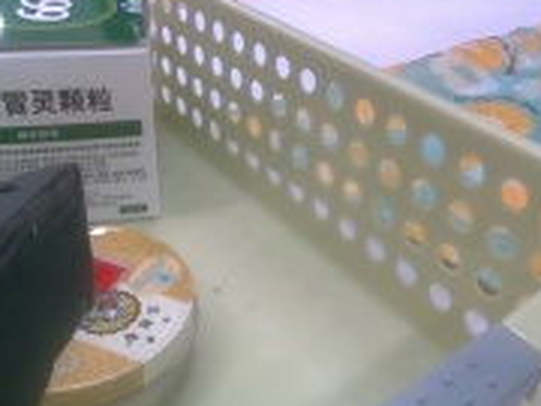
Figure out the depth difference between pixel (419, 302) and the closer pixel (482, 151)
(Unit: meters)
=> 0.039 m
Pick the farther one: pixel (374, 28) or pixel (223, 43).
=> Pixel (374, 28)
Pixel (320, 347) is how far from the camera? (Unit: meters)
=> 0.221 m
Is pixel (265, 142) more than 0.1 m from where the picture was taken?
=> Yes
Looking at this photo, what's the depth of pixel (37, 139)? (Unit: meters)
=> 0.245 m
